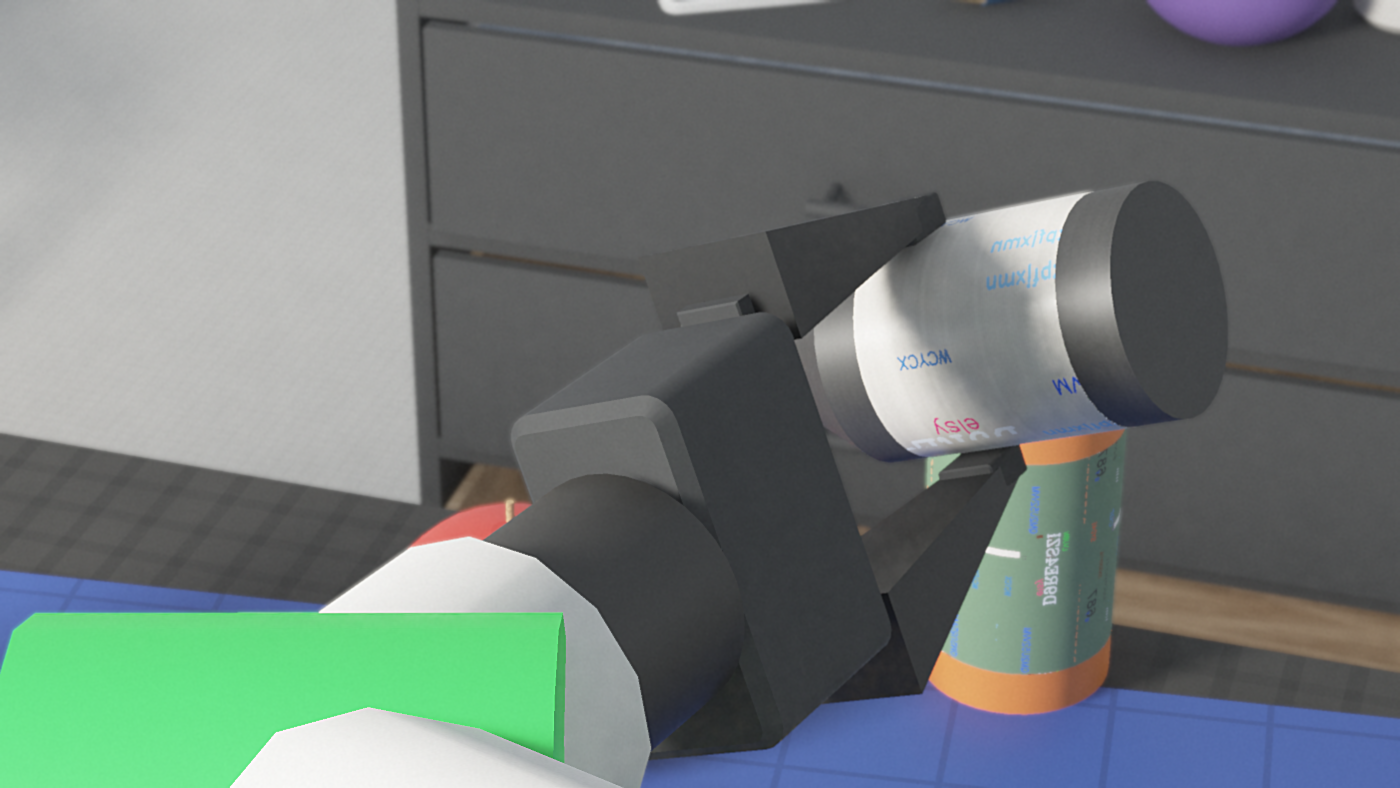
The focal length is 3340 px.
Pick the farther one: the spot at pixel (289, 697) or the spot at pixel (1144, 622).
Answer:
spot at pixel (1144, 622)
How distant is the spot at pixel (765, 368) from the spot at pixel (289, 697), in mm?
Answer:
175
The spot at pixel (1396, 163) or the spot at pixel (1041, 634), which one's closer?
Answer:
spot at pixel (1041, 634)
